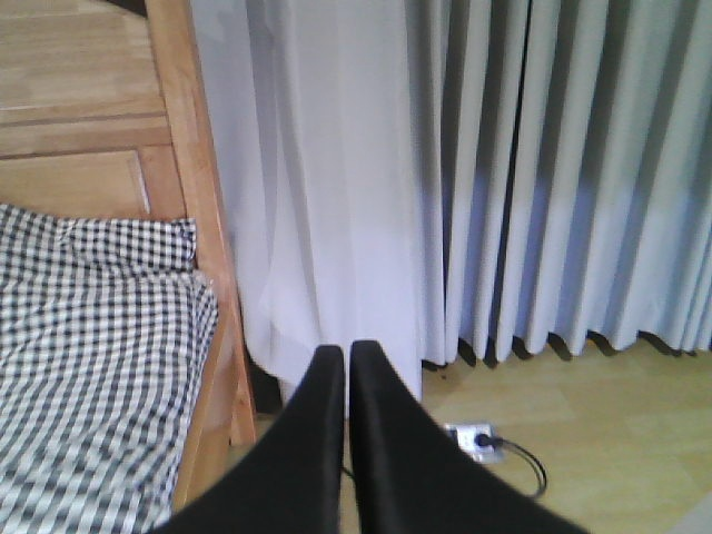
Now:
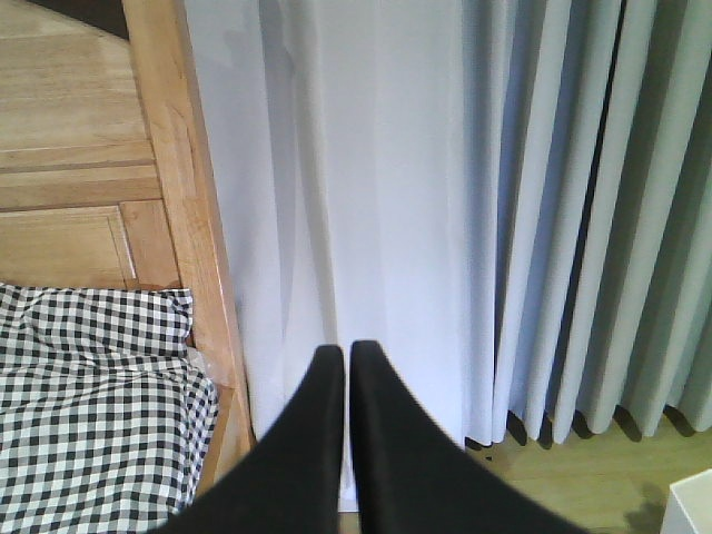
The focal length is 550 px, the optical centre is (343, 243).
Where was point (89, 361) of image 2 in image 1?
[116, 272]
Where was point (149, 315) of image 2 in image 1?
[162, 239]
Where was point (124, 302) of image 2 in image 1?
[141, 229]
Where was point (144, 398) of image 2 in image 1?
[164, 291]
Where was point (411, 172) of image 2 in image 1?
[368, 126]
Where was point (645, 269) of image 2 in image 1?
[563, 210]
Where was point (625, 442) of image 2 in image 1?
[557, 361]
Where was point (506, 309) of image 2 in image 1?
[452, 245]
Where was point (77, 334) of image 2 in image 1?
[105, 252]
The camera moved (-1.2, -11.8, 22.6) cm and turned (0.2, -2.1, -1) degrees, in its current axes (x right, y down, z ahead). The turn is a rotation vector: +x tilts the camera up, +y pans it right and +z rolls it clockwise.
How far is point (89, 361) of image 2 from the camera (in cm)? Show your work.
Match in image 1: (116, 272)
Lens distortion: small
Corrected for the turn = (116, 272) rotated by (-0.2, 2.1, 1) degrees = (139, 270)
Shift in y = 270 − 361 = -91 px
Pixels from centre = 270 − 243 = 27 px
Depth = (focal length × move down − pixels from centre × move ahead) ÷ shift = (550 × (-11.8) − 27 × 22.6) ÷ (-91) = (-6490 − 610.2) ÷ (-91) = -7100.2 ÷ (-91) = 78.0 cm
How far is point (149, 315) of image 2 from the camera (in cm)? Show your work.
Match in image 1: (162, 239)
Lens distortion: small
Corrected for the turn = (162, 239) rotated by (-0.2, 2.1, 1) degrees = (184, 238)
Shift in y = 238 − 315 = -77 px
Pixels from centre = 238 − 243 = -5 px
Depth = (focal length × move down − pixels from centre × move ahead) ÷ shift = (550 × (-11.8) − (-5) × 22.6) ÷ (-77) = (-6490 − (-113)) ÷ (-77) = -6377 ÷ (-77) = 82.8 cm
